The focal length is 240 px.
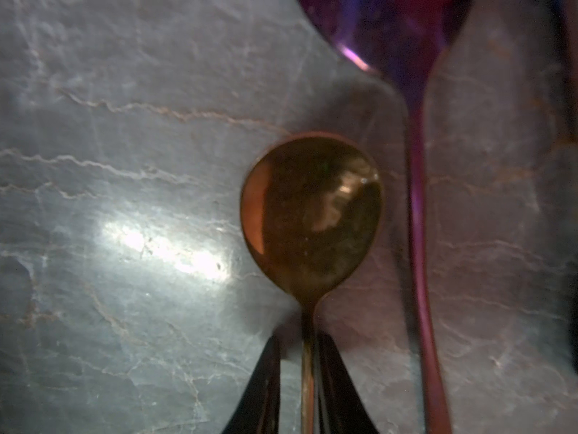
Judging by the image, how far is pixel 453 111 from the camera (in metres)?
0.07

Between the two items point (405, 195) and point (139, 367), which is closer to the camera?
point (405, 195)

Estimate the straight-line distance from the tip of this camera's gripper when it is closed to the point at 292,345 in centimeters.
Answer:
0.3

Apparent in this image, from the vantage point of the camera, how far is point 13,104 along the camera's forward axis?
70mm

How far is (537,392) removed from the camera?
10.5 cm

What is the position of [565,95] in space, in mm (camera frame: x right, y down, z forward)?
(79, -32, 66)

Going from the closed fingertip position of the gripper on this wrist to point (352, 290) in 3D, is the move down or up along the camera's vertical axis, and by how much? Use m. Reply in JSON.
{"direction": "up", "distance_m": 0.024}

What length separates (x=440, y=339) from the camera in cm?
9.6

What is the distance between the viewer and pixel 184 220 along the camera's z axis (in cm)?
8.1

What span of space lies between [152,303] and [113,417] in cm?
6.4

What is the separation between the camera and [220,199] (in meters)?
0.08

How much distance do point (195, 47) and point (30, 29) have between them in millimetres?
42

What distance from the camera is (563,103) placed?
0.218 feet

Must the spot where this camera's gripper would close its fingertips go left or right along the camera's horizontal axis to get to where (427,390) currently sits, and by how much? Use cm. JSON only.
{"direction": "right", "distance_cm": 5.6}

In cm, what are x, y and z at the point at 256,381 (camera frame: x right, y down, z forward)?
(-1.0, 4.6, 7.4)

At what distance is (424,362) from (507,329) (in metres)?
0.03

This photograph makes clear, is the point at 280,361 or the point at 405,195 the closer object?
the point at 405,195

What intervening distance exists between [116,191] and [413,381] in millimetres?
133

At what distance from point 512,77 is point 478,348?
0.09 metres

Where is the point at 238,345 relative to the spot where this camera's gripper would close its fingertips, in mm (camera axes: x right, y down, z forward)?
(-24, -1, 2)

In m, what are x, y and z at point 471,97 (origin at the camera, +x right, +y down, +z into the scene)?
(0.052, -0.032, 0.067)

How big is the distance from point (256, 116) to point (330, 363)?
0.247ft

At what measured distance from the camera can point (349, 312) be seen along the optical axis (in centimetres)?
9.2

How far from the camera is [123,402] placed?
110 mm

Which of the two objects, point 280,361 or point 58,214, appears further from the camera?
point 280,361
